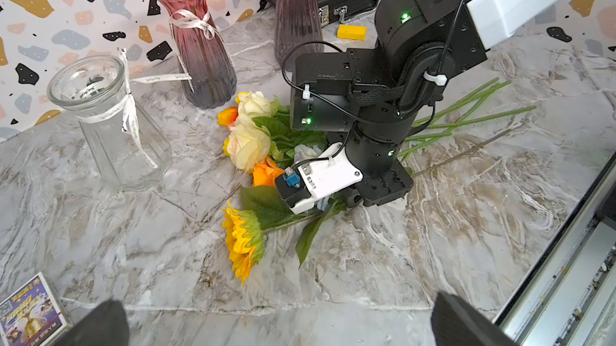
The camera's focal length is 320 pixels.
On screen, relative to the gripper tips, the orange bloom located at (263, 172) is higher.
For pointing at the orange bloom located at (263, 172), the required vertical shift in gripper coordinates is down.
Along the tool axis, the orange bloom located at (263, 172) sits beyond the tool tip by 30.9 cm.
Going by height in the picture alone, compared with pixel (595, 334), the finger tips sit higher.
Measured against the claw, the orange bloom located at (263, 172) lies left.
